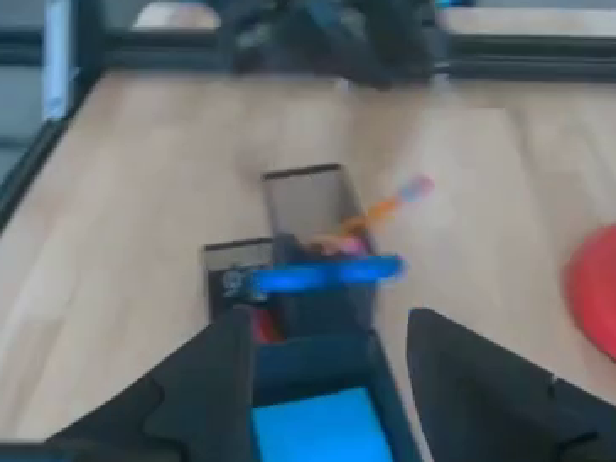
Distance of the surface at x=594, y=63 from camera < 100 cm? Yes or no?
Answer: Yes.
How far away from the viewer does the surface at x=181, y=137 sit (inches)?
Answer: 22.8
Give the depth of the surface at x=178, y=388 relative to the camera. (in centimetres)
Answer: 6.9
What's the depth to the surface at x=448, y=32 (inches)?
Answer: 27.8
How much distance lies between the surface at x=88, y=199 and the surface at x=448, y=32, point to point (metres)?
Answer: 0.484
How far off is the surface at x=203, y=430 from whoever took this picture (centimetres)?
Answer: 6.2
